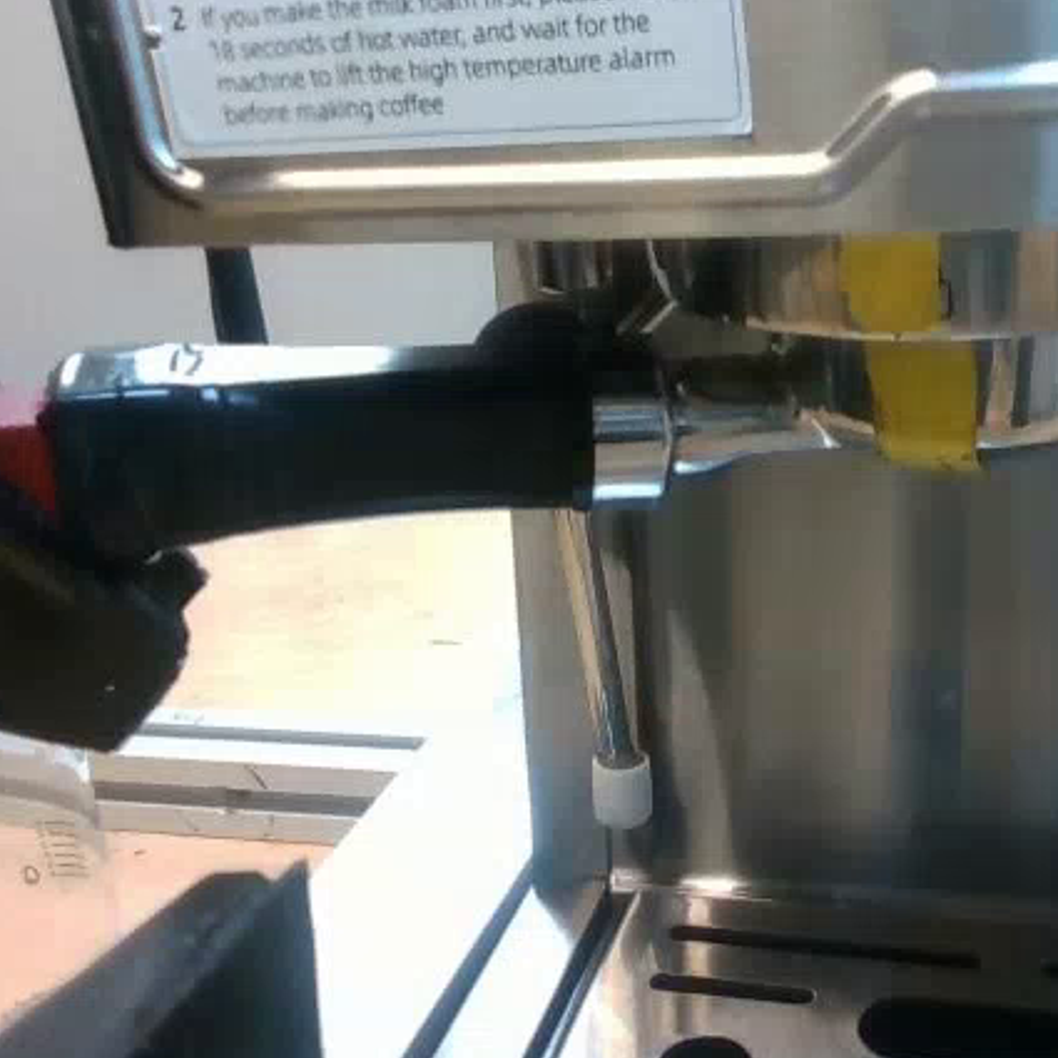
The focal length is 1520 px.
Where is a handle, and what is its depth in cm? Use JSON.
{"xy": [170, 464], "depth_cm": 21.1}
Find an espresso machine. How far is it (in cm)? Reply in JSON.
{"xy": [999, 414], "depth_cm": 21.9}
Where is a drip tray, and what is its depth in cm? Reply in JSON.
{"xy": [745, 1031], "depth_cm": 30.0}
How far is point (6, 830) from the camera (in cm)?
35.7
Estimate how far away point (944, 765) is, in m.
0.32
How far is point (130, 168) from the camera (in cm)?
18.1
